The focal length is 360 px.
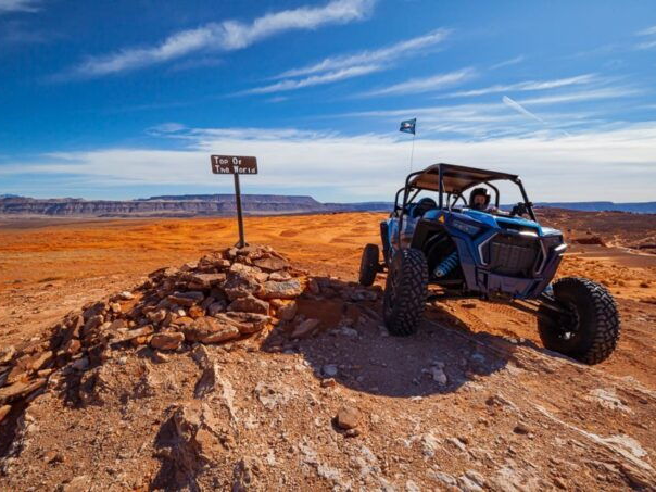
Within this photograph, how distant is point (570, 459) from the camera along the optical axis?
8.77 feet

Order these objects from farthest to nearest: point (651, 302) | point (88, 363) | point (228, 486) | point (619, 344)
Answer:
point (651, 302), point (619, 344), point (88, 363), point (228, 486)

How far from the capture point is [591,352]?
4224mm

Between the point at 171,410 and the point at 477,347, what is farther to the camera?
the point at 477,347

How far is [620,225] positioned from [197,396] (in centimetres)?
3701

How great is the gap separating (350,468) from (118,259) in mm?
14601

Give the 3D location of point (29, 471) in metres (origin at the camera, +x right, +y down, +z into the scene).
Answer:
(-2.54, 1.93, 3.15)

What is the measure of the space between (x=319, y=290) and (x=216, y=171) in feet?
10.4

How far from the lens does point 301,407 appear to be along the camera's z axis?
10.7 ft

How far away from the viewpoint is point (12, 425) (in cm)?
390

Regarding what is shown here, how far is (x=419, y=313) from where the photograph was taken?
4.38m

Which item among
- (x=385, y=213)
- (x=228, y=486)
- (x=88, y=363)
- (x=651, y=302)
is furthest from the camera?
(x=385, y=213)

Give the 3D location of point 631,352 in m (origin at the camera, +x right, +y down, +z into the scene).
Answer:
(4.21, 1.48, 4.87)

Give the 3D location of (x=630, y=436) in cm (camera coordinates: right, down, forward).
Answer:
(256, 161, 297)

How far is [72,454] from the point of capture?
3.26 meters

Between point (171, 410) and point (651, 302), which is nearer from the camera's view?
point (171, 410)

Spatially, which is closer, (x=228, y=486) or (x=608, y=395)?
(x=228, y=486)

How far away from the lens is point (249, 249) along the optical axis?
610cm

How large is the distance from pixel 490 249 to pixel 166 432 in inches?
151

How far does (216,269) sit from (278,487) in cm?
346

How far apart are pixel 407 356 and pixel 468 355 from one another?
0.78 meters

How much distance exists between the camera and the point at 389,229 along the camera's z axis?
733 centimetres

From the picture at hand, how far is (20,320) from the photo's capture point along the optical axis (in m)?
7.04
